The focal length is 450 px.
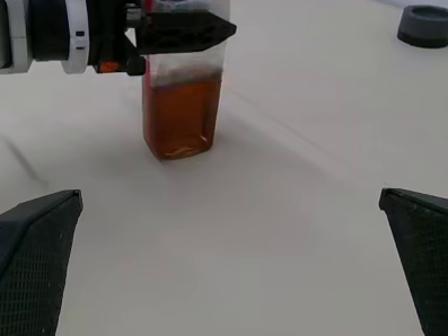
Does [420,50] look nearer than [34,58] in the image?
No

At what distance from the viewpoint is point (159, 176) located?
32.8 centimetres

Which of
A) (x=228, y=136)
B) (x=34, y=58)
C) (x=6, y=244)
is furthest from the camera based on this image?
(x=228, y=136)

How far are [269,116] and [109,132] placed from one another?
0.463 ft

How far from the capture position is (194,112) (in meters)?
0.330

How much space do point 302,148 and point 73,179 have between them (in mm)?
182

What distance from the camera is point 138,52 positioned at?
0.941ft

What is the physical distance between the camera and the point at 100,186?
0.315 metres

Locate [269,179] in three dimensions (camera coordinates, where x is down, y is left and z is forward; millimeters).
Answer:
(9, -33, 331)

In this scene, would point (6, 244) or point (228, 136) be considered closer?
point (6, 244)

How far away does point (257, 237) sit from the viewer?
0.925 feet

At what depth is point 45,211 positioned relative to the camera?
81mm

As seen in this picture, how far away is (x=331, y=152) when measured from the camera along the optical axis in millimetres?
362

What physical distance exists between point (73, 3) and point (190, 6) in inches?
2.87

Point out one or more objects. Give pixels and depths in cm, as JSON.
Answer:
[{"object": "bottle", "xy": [183, 106], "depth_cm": 32.3}]

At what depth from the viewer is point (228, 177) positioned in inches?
13.04

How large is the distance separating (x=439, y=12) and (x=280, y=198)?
410 millimetres

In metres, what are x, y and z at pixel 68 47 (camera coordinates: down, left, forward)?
(-0.075, 0.096, 0.267)
